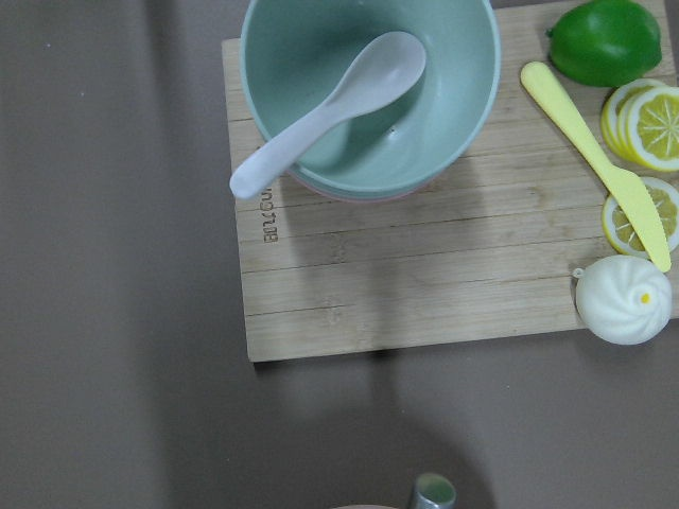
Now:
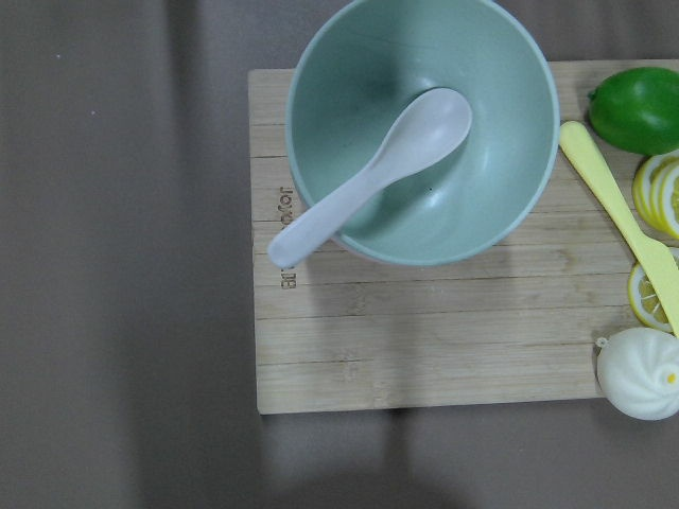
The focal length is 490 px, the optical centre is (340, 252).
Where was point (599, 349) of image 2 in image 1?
[577, 280]
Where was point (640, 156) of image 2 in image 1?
[604, 90]
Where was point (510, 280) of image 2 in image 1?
[484, 220]
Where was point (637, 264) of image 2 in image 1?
[609, 195]
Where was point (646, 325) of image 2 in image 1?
[621, 253]
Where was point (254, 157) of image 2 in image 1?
[231, 121]
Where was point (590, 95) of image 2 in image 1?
[548, 33]
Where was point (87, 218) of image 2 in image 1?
[82, 191]
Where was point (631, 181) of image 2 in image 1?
[598, 116]
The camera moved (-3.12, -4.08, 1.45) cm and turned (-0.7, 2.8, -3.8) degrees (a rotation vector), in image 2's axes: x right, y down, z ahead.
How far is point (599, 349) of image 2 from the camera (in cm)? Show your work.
Same point in image 1: (577, 280)
Lens distortion: small
Without the rotation = (577, 280) rotated by (0.7, -2.8, 3.8) degrees = (546, 288)
Shift in y = 288 - 349 = -61 px
Pixels from centre = 288 - 252 = 36 px
Depth = (focal length · move down - pixels from centre · move ahead) / shift = (490 · (-4.08) - 36 · 1.45) / (-61) = (-1999.2 - 52.2) / (-61) = -2051.4 / (-61) = 33.6 cm
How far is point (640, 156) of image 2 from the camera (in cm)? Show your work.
Same point in image 1: (604, 90)
Lens distortion: small
Without the rotation = (604, 90) rotated by (0.7, -2.8, 3.8) degrees = (585, 104)
Shift in x = 585 - 640 = -55 px
Pixels from centre = 585 - 340 = 245 px
Depth = (focal length · move right - pixels from centre · move ahead) / shift = (490 · (-3.12) - 245 · 1.45) / (-55) = (-1528.8 - 355.25) / (-55) = -1884.05 / (-55) = 34.3 cm
